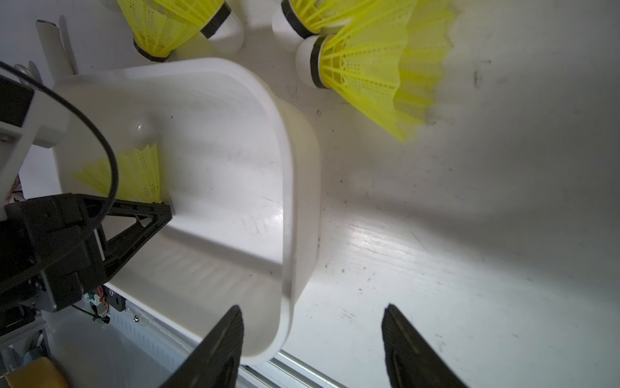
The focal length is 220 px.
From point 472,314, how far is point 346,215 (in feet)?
0.31

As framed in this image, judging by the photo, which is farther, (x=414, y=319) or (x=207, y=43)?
(x=207, y=43)

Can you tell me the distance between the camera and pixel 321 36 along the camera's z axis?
0.12 metres

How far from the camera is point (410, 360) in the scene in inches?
2.88

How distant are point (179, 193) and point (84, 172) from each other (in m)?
0.08

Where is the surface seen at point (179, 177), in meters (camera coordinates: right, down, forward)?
(-0.129, -0.014, 0.217)

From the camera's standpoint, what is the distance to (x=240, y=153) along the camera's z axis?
0.18 meters

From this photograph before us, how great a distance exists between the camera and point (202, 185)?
0.20 meters

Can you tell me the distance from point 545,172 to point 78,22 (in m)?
0.44

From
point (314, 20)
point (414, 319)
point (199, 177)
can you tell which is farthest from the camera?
point (199, 177)

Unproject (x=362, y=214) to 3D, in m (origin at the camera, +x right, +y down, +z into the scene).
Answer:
(0.037, 0.014, 0.151)

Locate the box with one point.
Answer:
[288,188]

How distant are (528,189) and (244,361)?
0.18 metres

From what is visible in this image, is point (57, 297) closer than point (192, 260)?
Yes

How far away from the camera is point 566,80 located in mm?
99

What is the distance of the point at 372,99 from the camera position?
9.9 cm

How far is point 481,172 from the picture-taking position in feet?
0.39

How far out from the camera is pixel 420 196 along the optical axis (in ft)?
0.44
